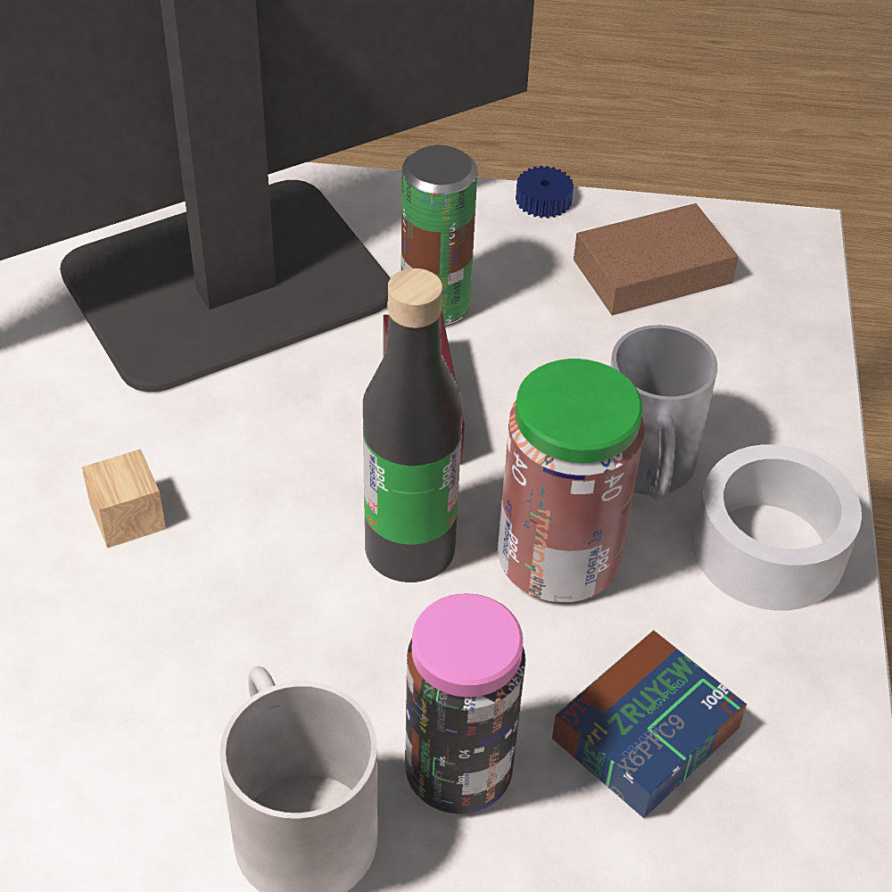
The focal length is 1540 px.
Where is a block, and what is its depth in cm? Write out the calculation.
Location: (124, 498)
Endpoints: (111, 458), (137, 538)
Span in pixels = √((137 - 111)² + (538 - 458)²) = 84 px
Actual span ≈ 5.5 cm
Depth = focal length · actual span / span in pixels = 1540 · 5.5 / 84 = 100.8 cm
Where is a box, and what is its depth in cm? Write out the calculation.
Location: (655, 259)
Endpoints: (585, 276), (724, 239)
Span in pixels = √((724 - 585)² + (276 - 239)²) = 144 px
Actual span ≈ 11.1 cm
Depth = focal length · actual span / span in pixels = 1540 · 11.1 / 144 = 118.7 cm
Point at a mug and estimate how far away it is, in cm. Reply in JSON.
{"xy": [301, 772], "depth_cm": 89.7}
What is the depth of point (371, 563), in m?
1.01
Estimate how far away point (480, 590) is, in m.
1.00
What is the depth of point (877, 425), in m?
2.15
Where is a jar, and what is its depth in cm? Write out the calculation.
Location: (569, 479)
Endpoints: (504, 474), (634, 486)
Span in pixels = √((634 - 504)² + (486 - 474)²) = 131 px
Actual span ≈ 7.9 cm
Depth = focal length · actual span / span in pixels = 1540 · 7.9 / 131 = 92.9 cm
